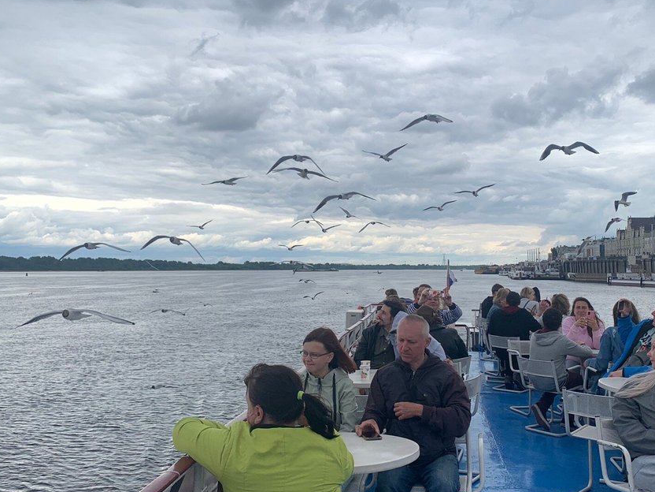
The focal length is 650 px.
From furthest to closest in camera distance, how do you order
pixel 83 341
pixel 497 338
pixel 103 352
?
pixel 83 341
pixel 103 352
pixel 497 338

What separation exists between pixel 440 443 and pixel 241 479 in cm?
166

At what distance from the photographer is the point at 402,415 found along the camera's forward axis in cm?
385

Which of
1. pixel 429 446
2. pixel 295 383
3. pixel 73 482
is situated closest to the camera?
pixel 295 383

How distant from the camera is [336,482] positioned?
2775 mm

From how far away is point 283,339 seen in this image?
36.5 meters

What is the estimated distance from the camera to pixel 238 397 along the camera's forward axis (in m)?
20.8

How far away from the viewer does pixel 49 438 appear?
17.1 meters

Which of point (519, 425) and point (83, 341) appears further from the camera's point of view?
point (83, 341)

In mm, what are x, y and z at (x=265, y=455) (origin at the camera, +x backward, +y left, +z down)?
(-2689, 253, 859)

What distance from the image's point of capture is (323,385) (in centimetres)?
430

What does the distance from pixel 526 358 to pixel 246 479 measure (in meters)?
6.35

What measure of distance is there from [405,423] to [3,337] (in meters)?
43.0

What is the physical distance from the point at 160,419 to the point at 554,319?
45.2 ft

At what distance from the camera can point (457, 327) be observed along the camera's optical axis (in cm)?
1469

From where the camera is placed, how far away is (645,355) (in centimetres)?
615

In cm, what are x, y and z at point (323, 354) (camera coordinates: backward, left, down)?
(-421, 2, 70)

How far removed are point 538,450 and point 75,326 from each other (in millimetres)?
51895

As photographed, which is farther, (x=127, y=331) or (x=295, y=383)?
(x=127, y=331)

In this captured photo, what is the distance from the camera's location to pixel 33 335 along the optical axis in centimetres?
4390

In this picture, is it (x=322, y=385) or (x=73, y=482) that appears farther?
(x=73, y=482)

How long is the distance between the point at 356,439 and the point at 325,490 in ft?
3.50

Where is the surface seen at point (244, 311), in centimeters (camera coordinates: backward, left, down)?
(-5842, 742, 591)
